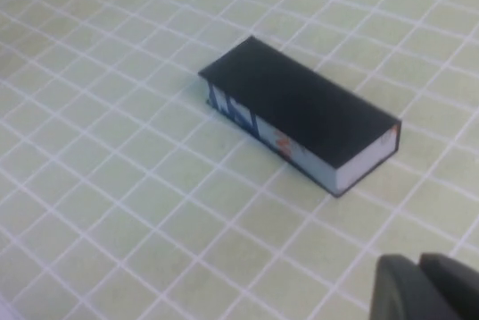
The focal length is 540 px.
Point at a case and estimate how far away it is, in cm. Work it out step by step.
Position in the image: (302, 112)
Edges: (270, 148), (322, 77)
Size in pixels = √((322 - 270)² + (148 - 77)²) = 88 px
Real size ≈ 7.4 cm
Depth = focal length × real size / size in pixels = 540 × 7.4 / 88 = 45.4 cm
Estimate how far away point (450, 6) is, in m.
0.542
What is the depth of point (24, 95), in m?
0.577
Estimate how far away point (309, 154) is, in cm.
42.0
